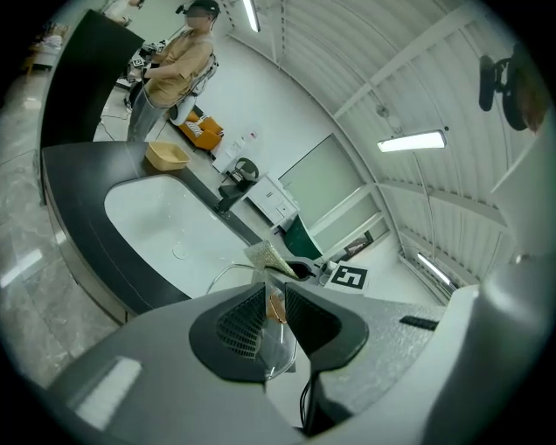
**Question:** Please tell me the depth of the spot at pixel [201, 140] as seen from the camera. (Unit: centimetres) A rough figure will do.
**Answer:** 222

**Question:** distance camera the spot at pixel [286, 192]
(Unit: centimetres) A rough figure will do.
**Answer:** 281

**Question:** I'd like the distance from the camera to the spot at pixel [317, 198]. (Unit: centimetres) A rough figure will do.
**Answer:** 334

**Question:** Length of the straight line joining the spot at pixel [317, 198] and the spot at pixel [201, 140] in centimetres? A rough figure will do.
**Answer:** 305

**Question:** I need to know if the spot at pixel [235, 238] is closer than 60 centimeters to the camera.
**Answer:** yes

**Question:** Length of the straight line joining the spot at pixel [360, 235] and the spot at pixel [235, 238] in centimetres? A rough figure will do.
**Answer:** 426

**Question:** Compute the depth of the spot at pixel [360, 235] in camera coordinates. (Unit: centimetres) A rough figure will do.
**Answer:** 373

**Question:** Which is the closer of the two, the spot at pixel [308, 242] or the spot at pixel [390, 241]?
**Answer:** spot at pixel [308, 242]

